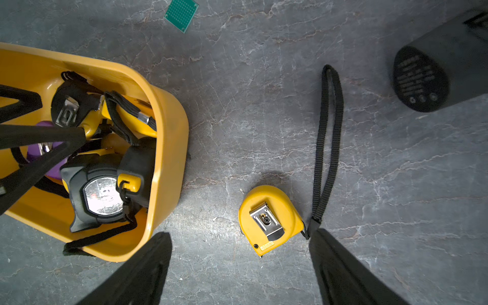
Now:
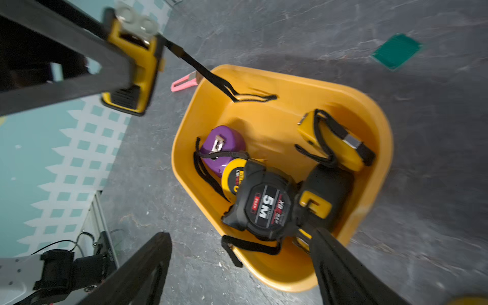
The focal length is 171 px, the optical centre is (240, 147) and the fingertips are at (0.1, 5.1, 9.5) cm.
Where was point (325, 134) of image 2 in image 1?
[123, 116]
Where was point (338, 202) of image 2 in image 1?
[149, 172]
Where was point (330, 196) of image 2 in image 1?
[140, 169]
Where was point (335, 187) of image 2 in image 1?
[144, 159]
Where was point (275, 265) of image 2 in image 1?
[129, 239]
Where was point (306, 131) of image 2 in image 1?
[107, 116]
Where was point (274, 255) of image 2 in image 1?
[133, 229]
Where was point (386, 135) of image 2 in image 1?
[155, 107]
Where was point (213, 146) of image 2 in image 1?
[40, 150]
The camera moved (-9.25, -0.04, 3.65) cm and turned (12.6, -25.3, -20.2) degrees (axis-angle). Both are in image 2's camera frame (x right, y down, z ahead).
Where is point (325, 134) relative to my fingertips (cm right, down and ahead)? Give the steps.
In image 1: (123, 116)
Lens distortion: small
Corrected for the turn = (123, 116) rotated by (-12.6, 25.3, 20.2) degrees = (221, 136)
Parallax in x = 221 - 325 = -104 px
Pixels from centre = 221 - 240 = -19 px
Depth = (focal length · move right - pixels from centre · move ahead) / parallax = (171 · (-9.25) - (-19) · 3.65) / (-104) = (-1581.75 - (-69.35)) / (-104) = -1512.4 / (-104) = 14.5 cm
Right of the camera = (x - centre x) · depth / focal length = (325 - 240) · 14.5 / 171 = 7.2 cm
Down from the camera = (y - centre y) · depth / focal length = (134 - 147) · 14.5 / 171 = -1.1 cm
From the fingertips = (right, down, depth) - fingertips = (7.2, -1.1, 14.5) - (0.1, 5.1, 9.5) = (7.1, -6.2, 5.0) cm
Would closing now pinch that exact spot? no
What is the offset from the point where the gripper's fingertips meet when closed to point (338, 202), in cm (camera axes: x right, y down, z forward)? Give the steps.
In image 1: (149, 172)
Lens distortion: small
Corrected for the turn = (149, 172) rotated by (-12.6, 25.3, 20.2) degrees = (220, 188)
Parallax in x = 220 - 338 = -118 px
Pixels from centre = 220 - 240 = -20 px
Depth = (focal length · move right - pixels from centre · move ahead) / parallax = (171 · (-9.25) - (-20) · 3.65) / (-118) = (-1581.75 - (-73)) / (-118) = -1508.75 / (-118) = 12.8 cm
Right of the camera ≈ 7.4 cm
Down from the camera ≈ 3.8 cm
From the fingertips = (right, down, depth) - fingertips = (7.4, 3.8, 12.8) - (0.1, 5.1, 9.5) = (7.3, -1.3, 3.3) cm
Would closing now pinch that exact spot? no
